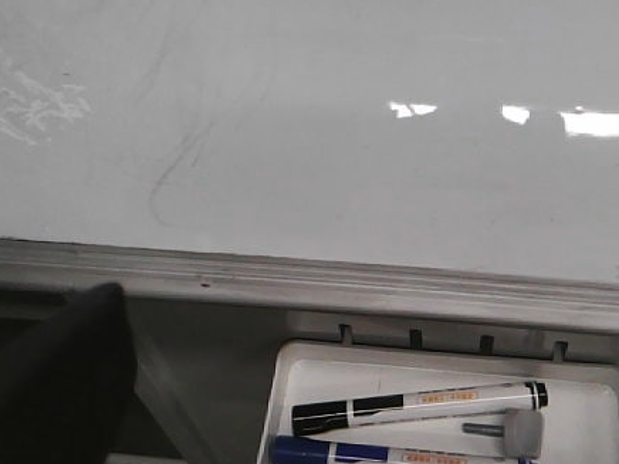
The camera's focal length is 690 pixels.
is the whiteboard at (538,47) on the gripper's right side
yep
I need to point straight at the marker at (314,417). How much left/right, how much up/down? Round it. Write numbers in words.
left by four centimetres and down by twenty-one centimetres
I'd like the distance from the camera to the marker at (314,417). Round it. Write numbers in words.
thirty-nine centimetres
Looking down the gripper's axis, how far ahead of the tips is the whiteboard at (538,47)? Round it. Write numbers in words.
fifteen centimetres
